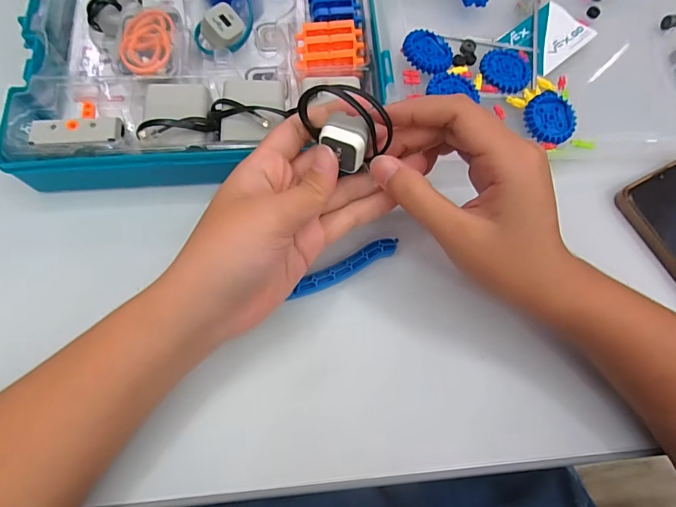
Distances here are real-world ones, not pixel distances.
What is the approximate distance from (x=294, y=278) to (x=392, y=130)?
0.099 meters

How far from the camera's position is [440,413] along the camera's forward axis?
0.270m

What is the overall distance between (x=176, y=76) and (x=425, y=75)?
183mm

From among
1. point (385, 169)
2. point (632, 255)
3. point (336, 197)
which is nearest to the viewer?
point (385, 169)

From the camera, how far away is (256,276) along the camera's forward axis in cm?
20.2

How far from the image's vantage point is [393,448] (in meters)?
0.267

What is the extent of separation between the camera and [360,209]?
0.769 feet

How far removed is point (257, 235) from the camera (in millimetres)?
195

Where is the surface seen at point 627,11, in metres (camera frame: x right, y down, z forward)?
(0.255, -0.213, 0.355)

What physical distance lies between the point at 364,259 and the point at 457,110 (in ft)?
0.377

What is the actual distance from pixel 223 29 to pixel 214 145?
0.096 meters

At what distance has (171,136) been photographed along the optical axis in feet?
0.871

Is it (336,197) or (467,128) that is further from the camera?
(336,197)

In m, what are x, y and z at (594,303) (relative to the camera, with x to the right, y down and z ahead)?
(0.132, 0.026, 0.209)

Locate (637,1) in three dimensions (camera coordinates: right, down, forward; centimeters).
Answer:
(26.5, -22.2, 35.7)

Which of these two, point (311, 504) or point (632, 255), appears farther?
point (311, 504)

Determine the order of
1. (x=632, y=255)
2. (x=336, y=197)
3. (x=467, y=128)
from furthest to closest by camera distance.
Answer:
(x=632, y=255), (x=336, y=197), (x=467, y=128)

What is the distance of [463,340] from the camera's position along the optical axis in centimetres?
27.3

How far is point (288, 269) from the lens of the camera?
0.231 meters

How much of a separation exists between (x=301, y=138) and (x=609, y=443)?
266 mm

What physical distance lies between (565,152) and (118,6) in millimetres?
351

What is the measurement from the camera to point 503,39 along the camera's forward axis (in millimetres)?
331

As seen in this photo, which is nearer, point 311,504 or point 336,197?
point 336,197
